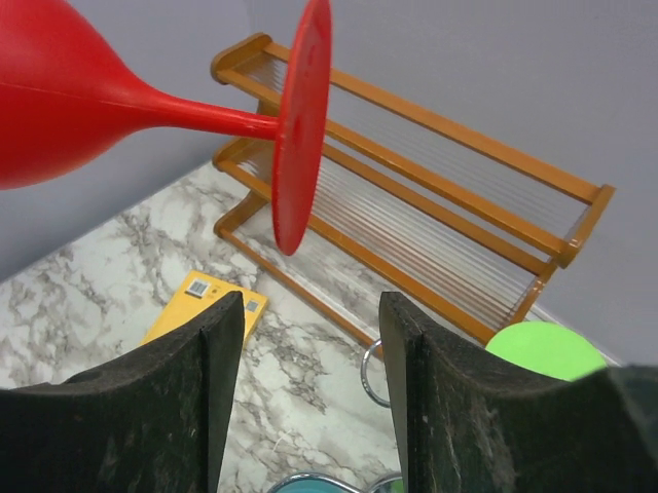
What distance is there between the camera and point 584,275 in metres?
0.56

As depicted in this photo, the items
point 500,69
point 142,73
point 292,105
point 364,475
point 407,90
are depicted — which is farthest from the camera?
point 142,73

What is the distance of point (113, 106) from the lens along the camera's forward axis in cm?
11.7

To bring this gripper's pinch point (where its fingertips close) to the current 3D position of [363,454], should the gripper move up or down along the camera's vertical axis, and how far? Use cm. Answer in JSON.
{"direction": "down", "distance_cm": 25.4}

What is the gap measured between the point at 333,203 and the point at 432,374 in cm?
68.8

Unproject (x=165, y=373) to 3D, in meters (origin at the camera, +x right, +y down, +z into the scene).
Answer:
(-0.032, 0.024, 0.078)

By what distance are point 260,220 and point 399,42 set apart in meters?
0.39

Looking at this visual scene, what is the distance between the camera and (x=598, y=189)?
15.80 inches

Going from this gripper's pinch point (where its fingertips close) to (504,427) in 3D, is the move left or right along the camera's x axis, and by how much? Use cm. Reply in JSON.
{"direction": "right", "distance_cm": 2.9}

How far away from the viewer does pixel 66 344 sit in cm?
63.0

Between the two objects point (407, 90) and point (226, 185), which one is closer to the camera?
point (407, 90)

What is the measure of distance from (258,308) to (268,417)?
166 millimetres

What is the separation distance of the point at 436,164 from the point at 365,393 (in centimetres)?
33.1

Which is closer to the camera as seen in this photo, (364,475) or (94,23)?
(364,475)

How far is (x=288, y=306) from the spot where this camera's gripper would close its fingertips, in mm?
522

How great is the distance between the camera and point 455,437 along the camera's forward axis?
0.07 metres

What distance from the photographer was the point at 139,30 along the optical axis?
662mm

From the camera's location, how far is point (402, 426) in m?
0.11

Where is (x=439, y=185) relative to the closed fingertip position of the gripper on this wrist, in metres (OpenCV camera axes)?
(0.117, -0.082, 0.262)

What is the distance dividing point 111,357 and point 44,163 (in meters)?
0.58

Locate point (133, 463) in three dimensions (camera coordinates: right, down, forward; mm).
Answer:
(-32, 35, 66)

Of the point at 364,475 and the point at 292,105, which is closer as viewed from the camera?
the point at 292,105

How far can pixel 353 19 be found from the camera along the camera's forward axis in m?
0.60

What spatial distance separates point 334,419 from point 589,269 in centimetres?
40.6

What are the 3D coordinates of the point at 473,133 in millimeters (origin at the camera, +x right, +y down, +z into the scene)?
(161, -131, 456)

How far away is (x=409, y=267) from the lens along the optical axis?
2.256 ft

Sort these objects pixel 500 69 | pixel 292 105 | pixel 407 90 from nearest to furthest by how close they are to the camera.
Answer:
pixel 292 105
pixel 500 69
pixel 407 90
